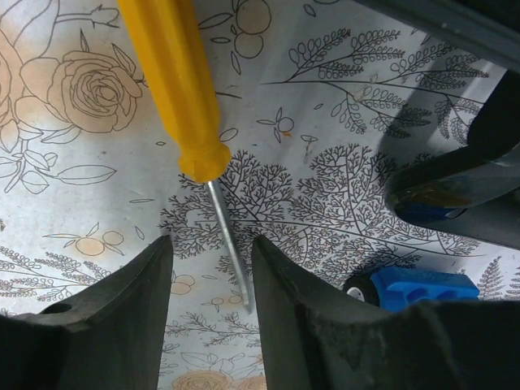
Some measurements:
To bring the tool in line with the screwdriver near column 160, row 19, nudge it left.
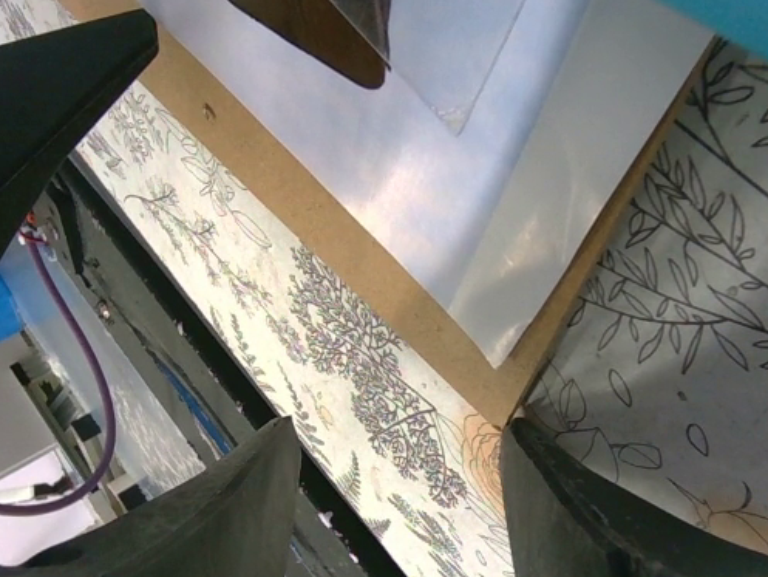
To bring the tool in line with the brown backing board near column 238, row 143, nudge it left.
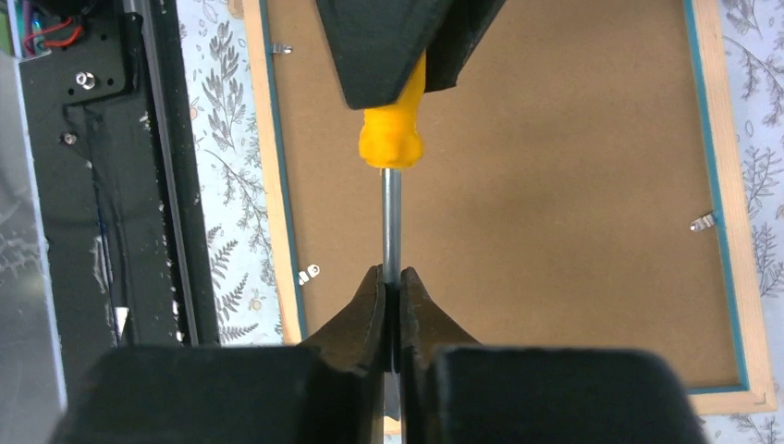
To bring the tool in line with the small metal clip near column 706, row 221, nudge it right.
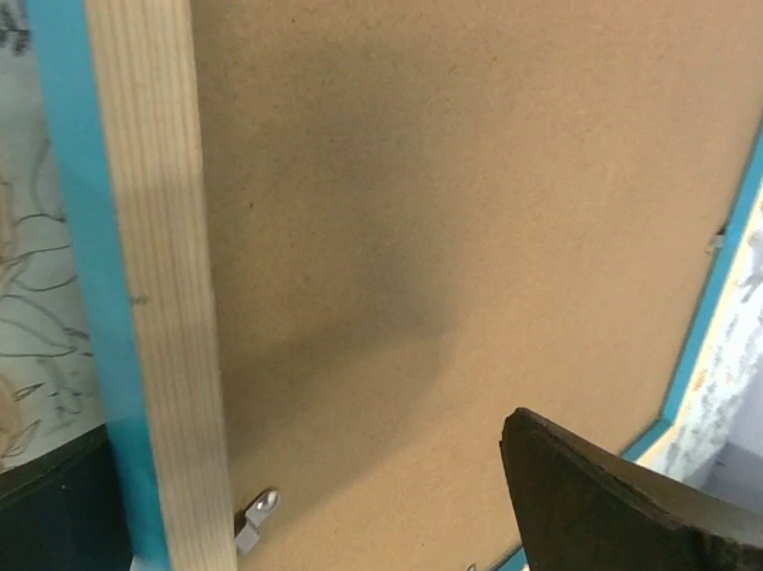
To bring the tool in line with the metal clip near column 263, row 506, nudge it left.
